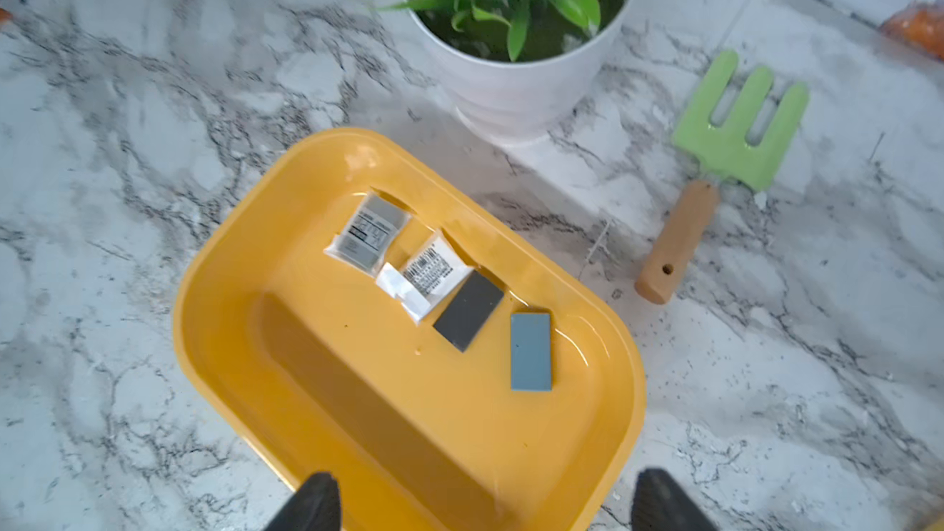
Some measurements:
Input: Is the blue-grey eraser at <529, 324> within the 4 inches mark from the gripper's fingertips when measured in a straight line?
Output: No
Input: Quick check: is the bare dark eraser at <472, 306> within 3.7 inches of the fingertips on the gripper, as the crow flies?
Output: No
